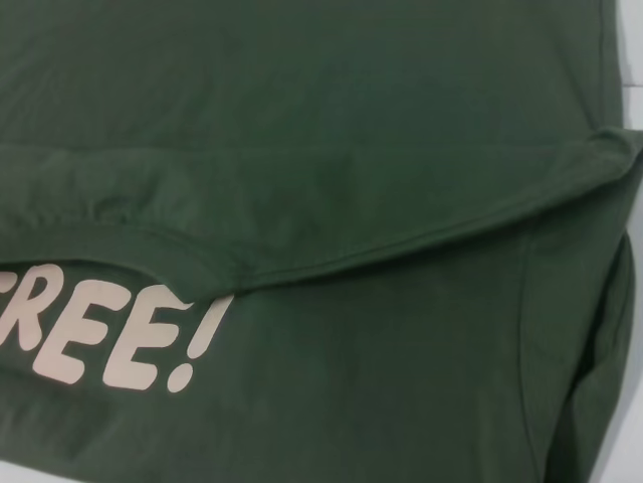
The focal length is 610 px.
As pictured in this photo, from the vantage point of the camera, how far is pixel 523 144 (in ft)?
0.939

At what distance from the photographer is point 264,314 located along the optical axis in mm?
275

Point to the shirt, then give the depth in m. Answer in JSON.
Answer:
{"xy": [352, 101], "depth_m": 0.341}

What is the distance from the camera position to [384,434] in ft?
0.745

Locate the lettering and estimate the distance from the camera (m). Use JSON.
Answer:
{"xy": [111, 337], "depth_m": 0.294}

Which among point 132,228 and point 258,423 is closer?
point 258,423

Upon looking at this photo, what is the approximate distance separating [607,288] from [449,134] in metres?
0.109

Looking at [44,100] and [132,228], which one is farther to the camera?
[44,100]

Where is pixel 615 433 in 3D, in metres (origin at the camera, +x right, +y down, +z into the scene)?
(0.097, 0.064, 0.207)

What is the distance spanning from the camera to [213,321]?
280 millimetres

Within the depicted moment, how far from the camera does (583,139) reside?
0.274m

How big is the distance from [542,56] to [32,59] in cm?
38.0

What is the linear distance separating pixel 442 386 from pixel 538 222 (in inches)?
3.27

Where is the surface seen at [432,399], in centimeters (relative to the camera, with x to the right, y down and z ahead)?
(3.9, 5.9, 22.9)

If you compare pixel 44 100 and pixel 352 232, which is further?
pixel 44 100

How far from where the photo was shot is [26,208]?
37.3 centimetres

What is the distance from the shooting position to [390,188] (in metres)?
0.294

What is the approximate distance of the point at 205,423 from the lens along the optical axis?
251 millimetres

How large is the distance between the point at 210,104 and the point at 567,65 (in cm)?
20.5
